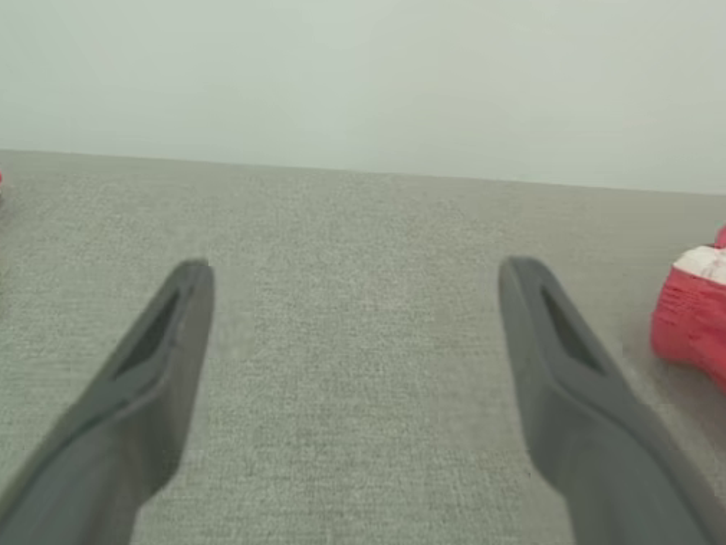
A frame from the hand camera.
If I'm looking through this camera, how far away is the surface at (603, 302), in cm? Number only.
34.3
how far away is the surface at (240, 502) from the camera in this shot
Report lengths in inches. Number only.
8.9
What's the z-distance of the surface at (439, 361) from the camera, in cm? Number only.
29.0
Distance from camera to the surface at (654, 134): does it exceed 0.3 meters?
Yes
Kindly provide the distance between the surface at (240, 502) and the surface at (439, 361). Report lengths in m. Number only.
0.104
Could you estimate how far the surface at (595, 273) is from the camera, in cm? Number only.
36.9
